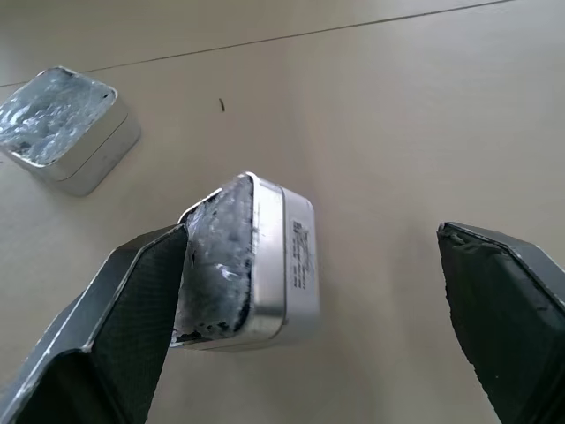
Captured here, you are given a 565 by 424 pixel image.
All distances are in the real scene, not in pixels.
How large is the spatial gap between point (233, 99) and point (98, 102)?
54 mm

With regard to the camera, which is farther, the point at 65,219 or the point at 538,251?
the point at 65,219

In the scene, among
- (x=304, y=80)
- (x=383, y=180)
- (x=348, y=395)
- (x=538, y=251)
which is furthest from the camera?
(x=304, y=80)

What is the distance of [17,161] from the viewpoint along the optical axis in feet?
0.433

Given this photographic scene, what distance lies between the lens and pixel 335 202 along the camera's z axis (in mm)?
122

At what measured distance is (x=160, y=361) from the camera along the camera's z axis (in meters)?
0.074

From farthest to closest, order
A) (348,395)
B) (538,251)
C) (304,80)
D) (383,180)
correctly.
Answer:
(304,80)
(383,180)
(348,395)
(538,251)

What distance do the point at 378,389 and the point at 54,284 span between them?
108mm

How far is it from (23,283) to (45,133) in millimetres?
55

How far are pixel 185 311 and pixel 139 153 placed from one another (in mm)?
82

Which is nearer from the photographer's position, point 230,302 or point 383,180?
point 230,302

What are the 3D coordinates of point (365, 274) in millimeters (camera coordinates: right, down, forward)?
(27, 19, 107)

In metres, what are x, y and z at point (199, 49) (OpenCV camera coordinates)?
(-0.039, -0.080, 0.171)

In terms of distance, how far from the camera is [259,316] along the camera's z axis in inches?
3.01

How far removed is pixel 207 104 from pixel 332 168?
63 mm

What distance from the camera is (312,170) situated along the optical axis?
13.1 centimetres

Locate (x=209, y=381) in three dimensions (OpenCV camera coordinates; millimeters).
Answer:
(-18, 44, 90)

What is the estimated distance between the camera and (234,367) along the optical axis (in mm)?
92

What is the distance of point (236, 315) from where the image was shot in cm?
7.7

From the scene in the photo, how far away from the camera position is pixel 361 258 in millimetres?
110

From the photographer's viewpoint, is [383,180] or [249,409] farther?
[383,180]

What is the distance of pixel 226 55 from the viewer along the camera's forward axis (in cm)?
16.8

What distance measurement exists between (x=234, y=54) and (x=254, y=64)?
0.043 feet
